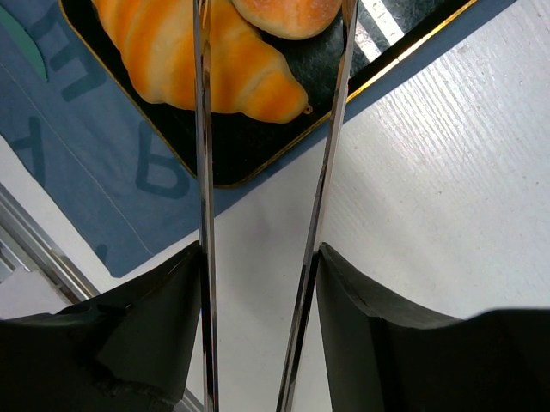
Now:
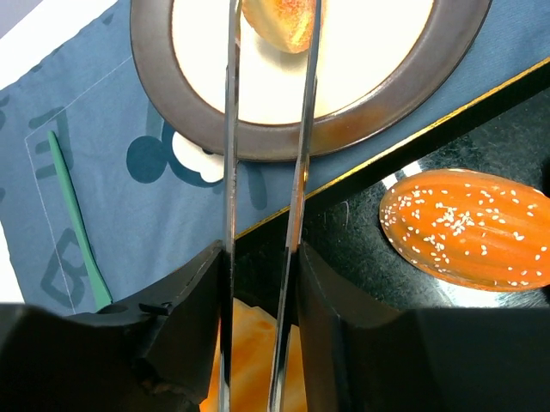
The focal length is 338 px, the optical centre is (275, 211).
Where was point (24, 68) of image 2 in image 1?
out of view
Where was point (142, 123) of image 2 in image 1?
out of view
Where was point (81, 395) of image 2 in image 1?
on the gripper
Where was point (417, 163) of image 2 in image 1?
out of view
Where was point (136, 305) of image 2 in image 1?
on the gripper
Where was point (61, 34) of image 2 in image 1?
out of view
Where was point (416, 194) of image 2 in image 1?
out of view
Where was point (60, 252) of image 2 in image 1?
out of view
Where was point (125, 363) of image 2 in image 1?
on the gripper
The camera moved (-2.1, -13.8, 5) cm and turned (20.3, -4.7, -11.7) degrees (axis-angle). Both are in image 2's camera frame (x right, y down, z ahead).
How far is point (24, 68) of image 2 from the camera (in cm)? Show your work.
Match in image 1: out of view, so can't triangulate
Estimated depth: about 30.4 cm
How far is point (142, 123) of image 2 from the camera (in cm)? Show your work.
Match in image 1: out of view, so can't triangulate
Estimated depth: about 25.2 cm
